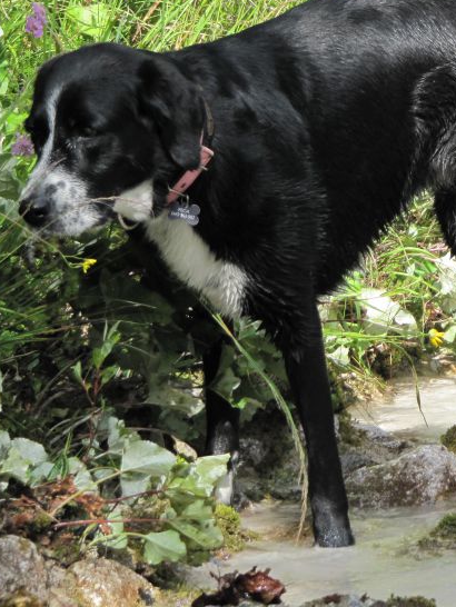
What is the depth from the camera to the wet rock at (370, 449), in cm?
405.1
